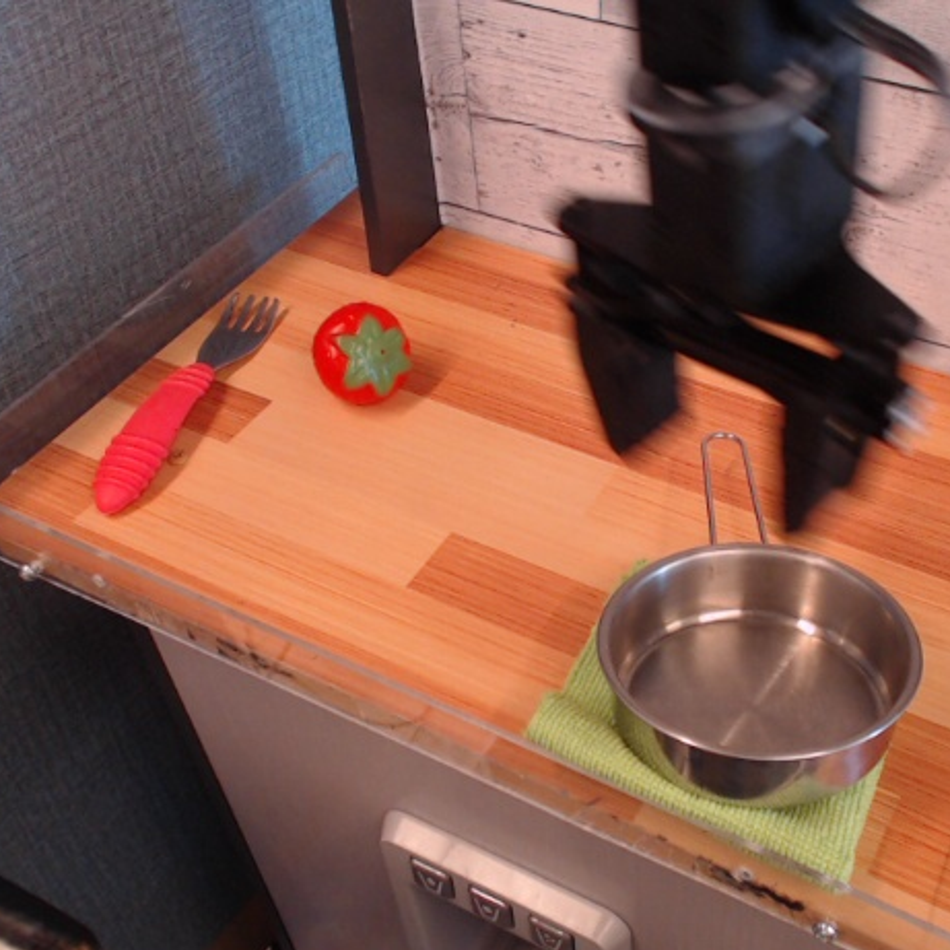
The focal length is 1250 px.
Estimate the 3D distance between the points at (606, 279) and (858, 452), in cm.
7.7
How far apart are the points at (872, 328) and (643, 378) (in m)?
0.081
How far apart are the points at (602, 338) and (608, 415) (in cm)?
2.7
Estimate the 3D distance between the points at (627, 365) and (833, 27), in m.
0.107
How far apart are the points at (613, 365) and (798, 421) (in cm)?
5.8
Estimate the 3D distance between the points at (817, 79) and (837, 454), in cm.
8.2
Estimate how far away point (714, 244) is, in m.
0.275
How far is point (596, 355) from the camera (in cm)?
32.2
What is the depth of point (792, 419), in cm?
28.6
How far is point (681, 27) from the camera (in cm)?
24.6
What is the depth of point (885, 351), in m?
0.267
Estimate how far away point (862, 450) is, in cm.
31.2
